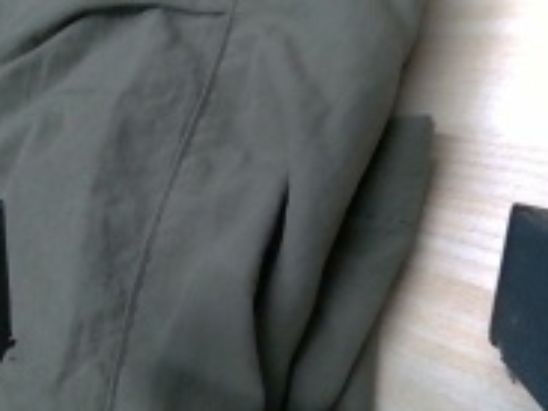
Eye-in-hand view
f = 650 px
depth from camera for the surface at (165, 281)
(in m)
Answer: 0.118
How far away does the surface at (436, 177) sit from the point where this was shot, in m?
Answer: 0.132
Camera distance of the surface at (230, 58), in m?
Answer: 0.136
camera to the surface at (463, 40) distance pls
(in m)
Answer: 0.143
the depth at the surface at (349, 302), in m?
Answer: 0.119
